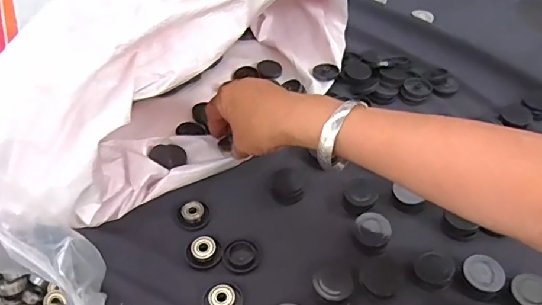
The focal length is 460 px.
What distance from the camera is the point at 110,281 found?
1.310 feet

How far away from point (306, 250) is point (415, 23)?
409 mm

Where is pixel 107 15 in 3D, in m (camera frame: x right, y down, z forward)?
(-0.130, -0.109, 0.360)

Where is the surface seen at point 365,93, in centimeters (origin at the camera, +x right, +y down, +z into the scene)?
(11.8, -7.4, 57.6)

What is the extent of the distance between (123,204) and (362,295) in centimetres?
21.9

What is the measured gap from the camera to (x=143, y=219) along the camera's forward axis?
0.43 m

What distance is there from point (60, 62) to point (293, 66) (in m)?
0.32

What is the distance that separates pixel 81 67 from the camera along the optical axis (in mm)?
334

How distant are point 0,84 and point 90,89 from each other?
69 mm

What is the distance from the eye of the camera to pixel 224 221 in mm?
445

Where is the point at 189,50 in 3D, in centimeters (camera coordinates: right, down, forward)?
(-6.8, -8.5, 37.9)

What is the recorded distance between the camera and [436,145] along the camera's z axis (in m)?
0.31

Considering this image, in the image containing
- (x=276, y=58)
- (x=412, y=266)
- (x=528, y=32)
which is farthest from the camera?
(x=528, y=32)

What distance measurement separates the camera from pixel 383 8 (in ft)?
2.31

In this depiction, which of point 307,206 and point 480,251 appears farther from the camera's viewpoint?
point 307,206

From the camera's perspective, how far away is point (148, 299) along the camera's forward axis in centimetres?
38.8

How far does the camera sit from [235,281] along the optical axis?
40.1 centimetres

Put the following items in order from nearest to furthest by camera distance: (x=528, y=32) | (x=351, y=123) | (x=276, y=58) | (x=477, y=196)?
(x=477, y=196) < (x=351, y=123) < (x=276, y=58) < (x=528, y=32)

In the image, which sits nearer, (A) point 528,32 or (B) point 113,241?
(B) point 113,241

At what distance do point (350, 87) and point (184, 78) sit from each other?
0.876ft

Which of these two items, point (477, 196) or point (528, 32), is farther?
point (528, 32)

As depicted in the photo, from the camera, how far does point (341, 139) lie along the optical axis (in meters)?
0.34

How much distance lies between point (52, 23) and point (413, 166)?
0.29 metres
